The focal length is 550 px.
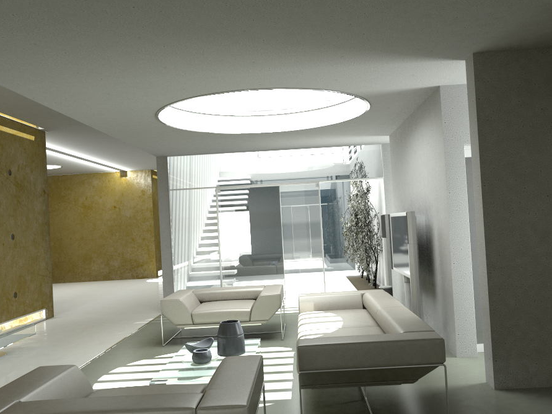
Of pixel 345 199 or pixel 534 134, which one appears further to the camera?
pixel 345 199

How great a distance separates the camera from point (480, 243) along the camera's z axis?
447 cm

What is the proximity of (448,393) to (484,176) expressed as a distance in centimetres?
174

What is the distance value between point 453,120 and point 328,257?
10323 millimetres

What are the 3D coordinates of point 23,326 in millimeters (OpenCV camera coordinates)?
(-3217, 1519, 7074)

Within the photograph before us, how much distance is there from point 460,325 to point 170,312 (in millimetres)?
3393

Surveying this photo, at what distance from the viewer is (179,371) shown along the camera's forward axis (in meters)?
4.72

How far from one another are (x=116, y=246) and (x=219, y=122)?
1046 cm

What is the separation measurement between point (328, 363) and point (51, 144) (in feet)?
30.6

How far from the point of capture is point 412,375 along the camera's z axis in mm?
3821

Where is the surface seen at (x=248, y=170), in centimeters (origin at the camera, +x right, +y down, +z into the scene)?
(-48, -64, 951)

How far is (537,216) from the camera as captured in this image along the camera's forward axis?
434 cm

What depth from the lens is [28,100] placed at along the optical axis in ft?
25.0

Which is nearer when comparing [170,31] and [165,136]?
[170,31]

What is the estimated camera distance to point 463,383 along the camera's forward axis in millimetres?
4513

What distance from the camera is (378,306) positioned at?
17.0ft

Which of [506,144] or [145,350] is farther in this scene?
[145,350]

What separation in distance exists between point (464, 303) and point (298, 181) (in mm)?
4574

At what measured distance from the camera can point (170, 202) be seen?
9.56m

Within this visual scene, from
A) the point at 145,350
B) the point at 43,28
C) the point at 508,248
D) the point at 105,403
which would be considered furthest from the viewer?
the point at 145,350

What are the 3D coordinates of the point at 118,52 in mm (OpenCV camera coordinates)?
(-1126, -1103, 3960)

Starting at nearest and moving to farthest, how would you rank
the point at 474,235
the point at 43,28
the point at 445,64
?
1. the point at 43,28
2. the point at 445,64
3. the point at 474,235

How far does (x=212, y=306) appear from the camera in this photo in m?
6.93
